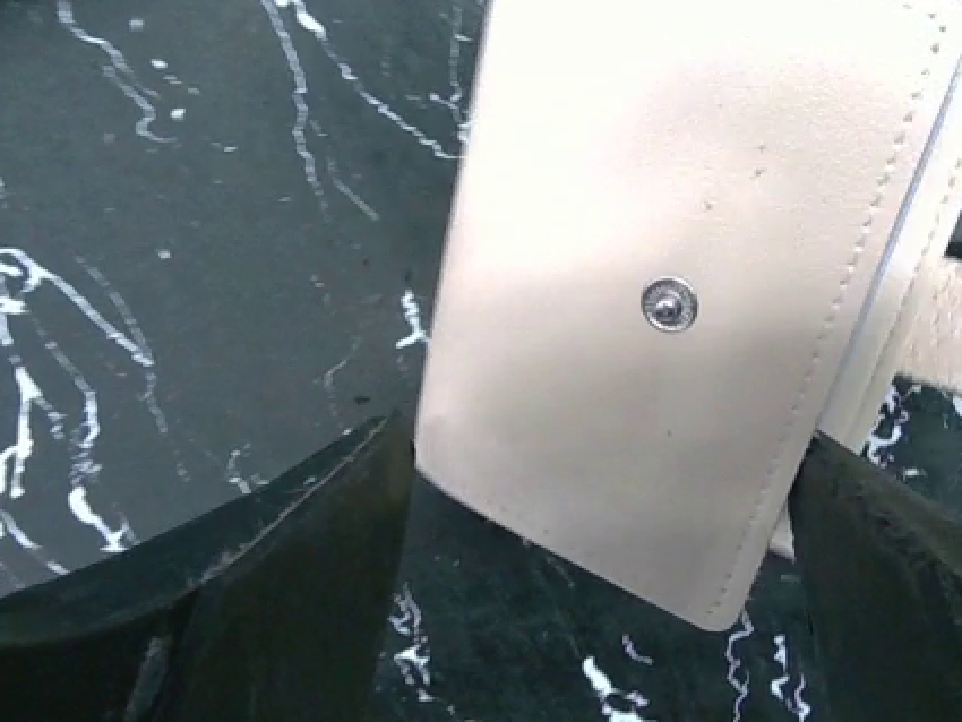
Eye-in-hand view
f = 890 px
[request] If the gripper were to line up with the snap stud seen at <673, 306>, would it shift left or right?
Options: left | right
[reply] right
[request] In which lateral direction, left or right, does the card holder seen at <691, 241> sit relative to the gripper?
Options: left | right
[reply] right
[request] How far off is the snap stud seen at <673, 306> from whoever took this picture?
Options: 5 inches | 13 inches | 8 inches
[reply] 5 inches
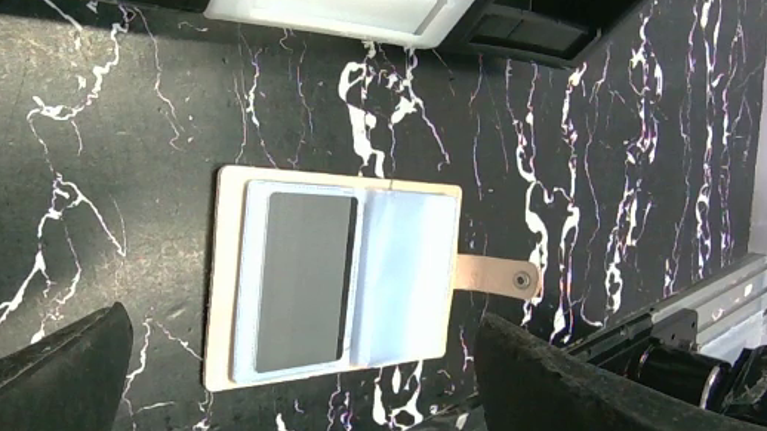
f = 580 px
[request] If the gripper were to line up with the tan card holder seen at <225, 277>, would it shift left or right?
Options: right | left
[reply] left
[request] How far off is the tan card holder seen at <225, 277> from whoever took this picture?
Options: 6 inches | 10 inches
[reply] 10 inches
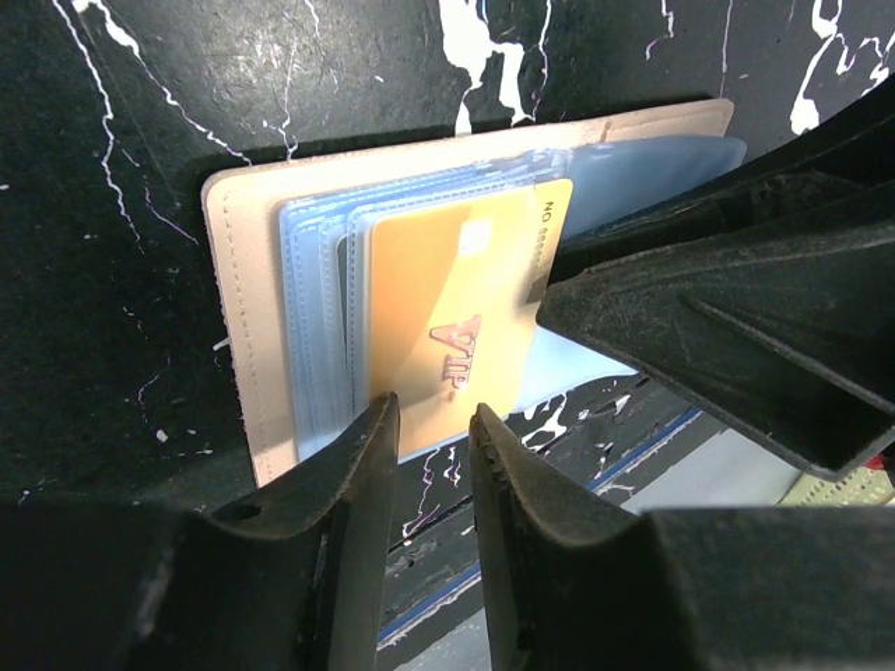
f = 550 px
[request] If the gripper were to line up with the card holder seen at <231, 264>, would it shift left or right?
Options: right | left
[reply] left
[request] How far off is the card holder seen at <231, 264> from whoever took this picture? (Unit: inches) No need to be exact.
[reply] 4 inches
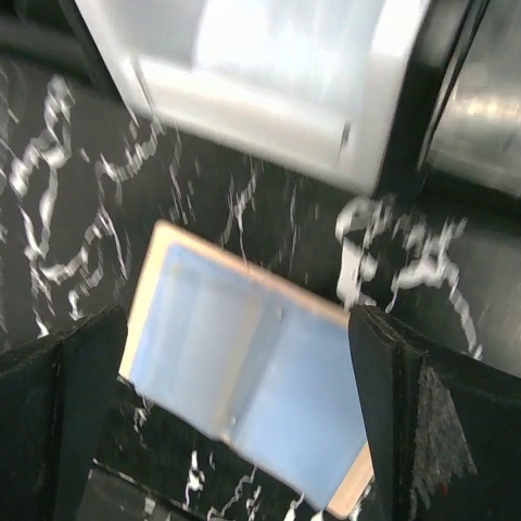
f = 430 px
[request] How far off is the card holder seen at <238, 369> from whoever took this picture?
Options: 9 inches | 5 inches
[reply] 9 inches
